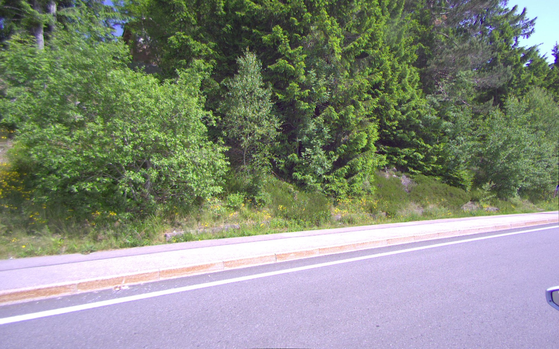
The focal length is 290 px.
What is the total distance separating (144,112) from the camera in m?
6.79

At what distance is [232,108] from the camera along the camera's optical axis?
9.75m

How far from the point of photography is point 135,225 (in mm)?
6973

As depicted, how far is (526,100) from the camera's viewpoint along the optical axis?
2083 centimetres

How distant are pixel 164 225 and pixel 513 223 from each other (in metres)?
11.4

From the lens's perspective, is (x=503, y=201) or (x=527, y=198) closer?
(x=503, y=201)

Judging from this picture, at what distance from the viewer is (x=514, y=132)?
16.9 m

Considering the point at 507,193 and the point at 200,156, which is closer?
the point at 200,156

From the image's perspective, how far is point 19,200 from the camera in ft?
22.4

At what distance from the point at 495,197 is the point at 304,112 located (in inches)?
520

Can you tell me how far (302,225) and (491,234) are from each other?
213 inches

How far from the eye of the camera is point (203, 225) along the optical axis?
7.77 m

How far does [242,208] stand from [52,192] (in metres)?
4.95

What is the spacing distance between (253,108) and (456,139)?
44.3 ft

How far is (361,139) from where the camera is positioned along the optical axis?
41.4ft

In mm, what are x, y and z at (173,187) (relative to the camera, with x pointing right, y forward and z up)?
(-3297, 8708, -321)

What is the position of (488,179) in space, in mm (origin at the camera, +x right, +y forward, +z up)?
(13426, 18635, -177)

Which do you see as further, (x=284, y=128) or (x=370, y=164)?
(x=370, y=164)

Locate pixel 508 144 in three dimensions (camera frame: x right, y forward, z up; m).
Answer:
(13.86, 17.53, 1.90)

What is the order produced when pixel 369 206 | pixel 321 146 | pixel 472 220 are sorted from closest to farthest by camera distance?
1. pixel 472 220
2. pixel 369 206
3. pixel 321 146

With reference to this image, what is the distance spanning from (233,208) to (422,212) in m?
9.00

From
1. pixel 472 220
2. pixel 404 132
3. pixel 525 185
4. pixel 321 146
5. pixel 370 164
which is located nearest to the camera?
pixel 472 220

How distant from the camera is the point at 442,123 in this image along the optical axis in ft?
57.4
